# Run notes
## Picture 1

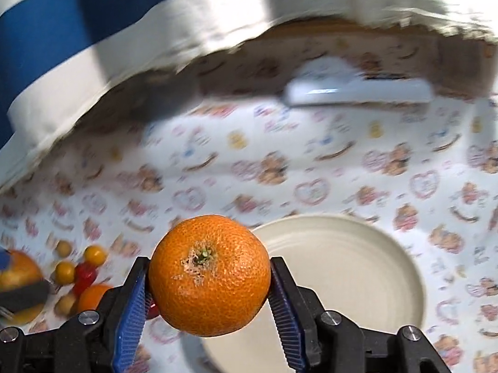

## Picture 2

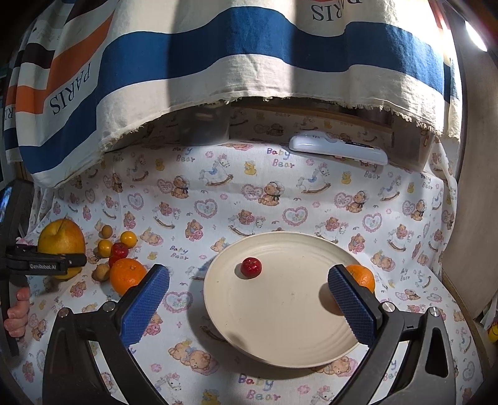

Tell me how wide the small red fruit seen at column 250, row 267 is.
27 mm
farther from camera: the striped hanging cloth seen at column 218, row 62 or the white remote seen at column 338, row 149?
the white remote
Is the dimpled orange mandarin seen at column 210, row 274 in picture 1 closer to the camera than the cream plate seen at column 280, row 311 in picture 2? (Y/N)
Y
